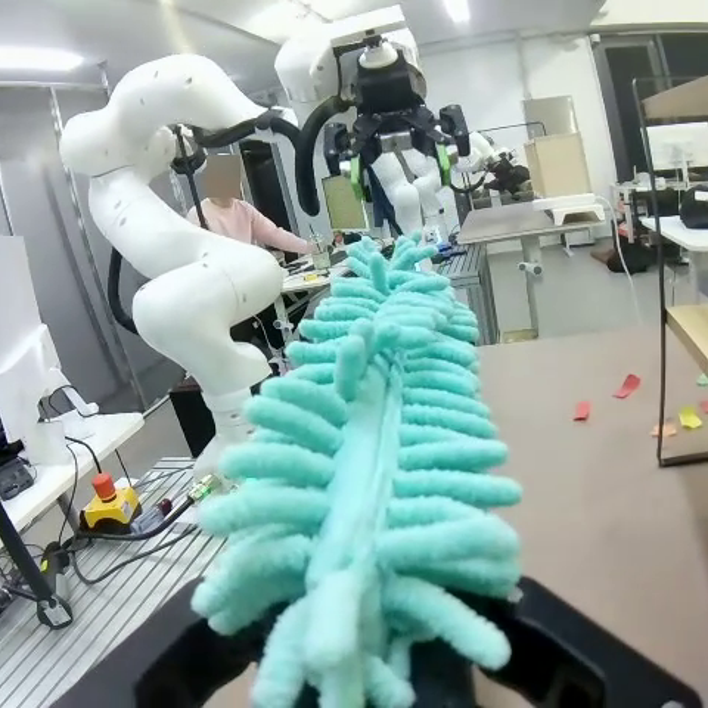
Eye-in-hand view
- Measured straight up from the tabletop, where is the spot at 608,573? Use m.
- 0.000 meters.
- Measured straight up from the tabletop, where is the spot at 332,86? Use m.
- 0.439 meters.
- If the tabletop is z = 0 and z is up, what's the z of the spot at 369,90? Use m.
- 0.412 meters.
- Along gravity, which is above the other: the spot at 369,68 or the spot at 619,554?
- The spot at 369,68.
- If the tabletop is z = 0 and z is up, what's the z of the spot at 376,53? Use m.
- 0.448 meters.
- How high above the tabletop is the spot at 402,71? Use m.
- 0.423 meters.
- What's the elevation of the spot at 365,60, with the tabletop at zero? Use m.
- 0.444 meters.
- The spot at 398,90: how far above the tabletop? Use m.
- 0.404 meters.
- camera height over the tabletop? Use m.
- 0.318 meters.
